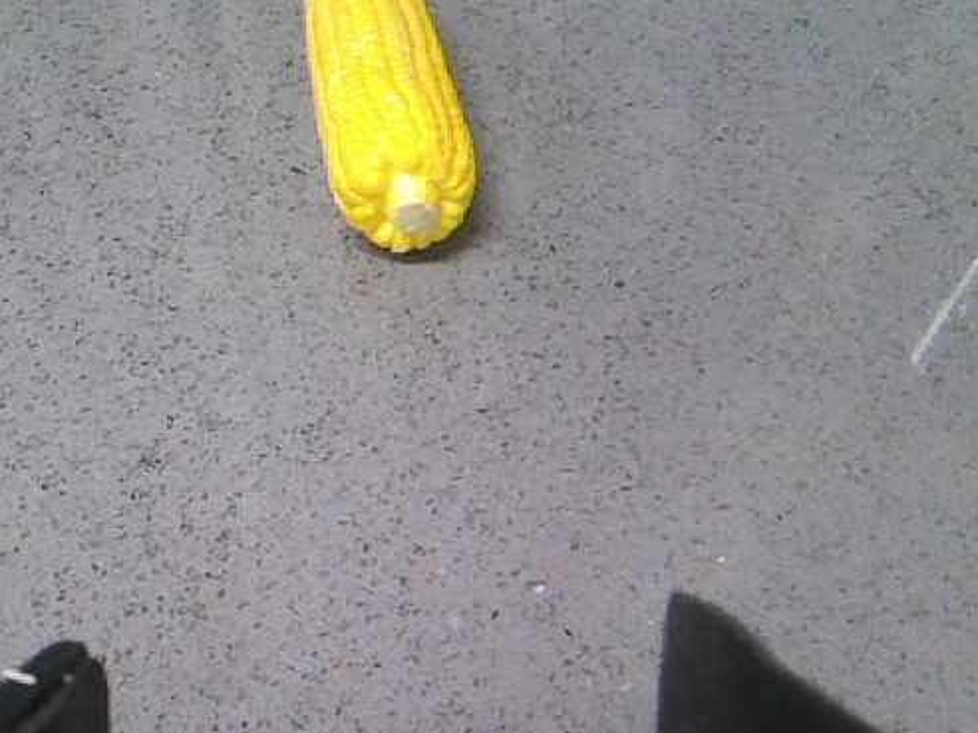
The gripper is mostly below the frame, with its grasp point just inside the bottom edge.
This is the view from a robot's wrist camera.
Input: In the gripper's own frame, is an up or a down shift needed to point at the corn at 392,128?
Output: up
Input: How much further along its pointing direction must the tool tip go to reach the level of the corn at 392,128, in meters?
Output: 0.236 m
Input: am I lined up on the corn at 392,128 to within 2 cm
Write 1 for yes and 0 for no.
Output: 0
